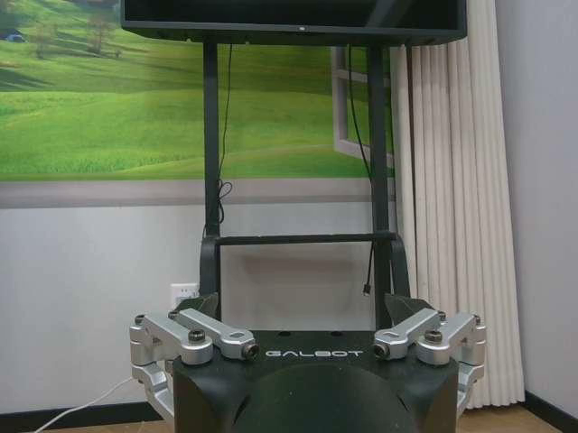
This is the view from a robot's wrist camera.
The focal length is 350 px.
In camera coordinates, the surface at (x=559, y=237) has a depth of 102.1 centimetres.
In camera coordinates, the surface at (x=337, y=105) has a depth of 124.3 centimetres.
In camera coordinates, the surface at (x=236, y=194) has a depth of 119.2 centimetres.
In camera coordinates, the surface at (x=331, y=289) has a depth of 122.6 centimetres.
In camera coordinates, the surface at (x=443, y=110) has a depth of 114.0 centimetres.
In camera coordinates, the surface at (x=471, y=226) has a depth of 113.2 centimetres.
